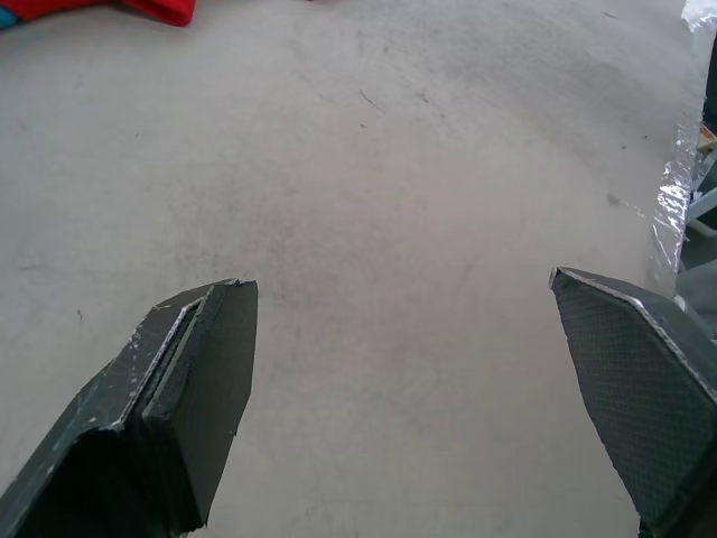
What's the distance from my viewpoint to the point at (630, 337), in centimetres? Digits only.
7.2
For this image, determine the depth of the point at (94, 268). Answer in centimetres. Digits only.
14.8
what depth is the point at (457, 107) at
Answer in centimetres. Digits only.
26.0
What's the as-the-crow-flies distance from the point at (510, 193) to the point at (630, 337), in centimetres? Digits only.
17.1
Which has the larger distance to the camera, the point at (317, 405) or the point at (485, 31)?
point at (485, 31)
